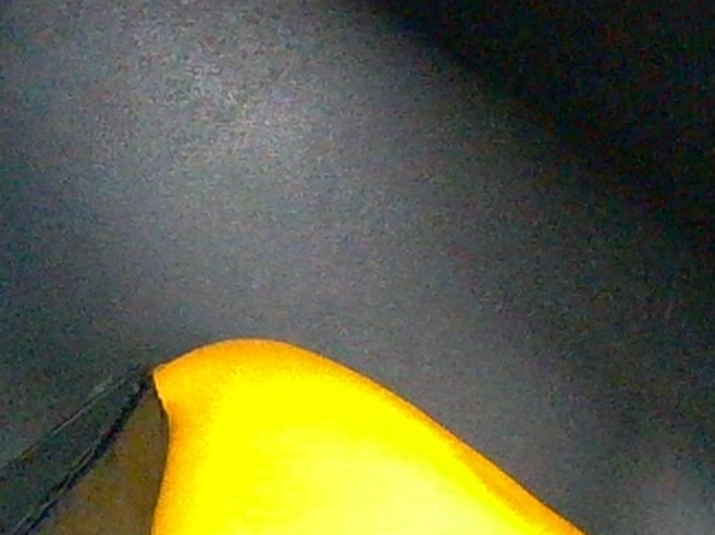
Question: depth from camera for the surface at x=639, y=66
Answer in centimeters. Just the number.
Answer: 15.7

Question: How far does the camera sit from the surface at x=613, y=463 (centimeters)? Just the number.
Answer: 13.4

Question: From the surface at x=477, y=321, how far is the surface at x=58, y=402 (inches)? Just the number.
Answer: 2.6

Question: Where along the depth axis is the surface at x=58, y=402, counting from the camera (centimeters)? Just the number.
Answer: 13.9

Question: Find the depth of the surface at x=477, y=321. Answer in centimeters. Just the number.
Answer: 14.1

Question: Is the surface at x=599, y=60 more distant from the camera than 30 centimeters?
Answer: no

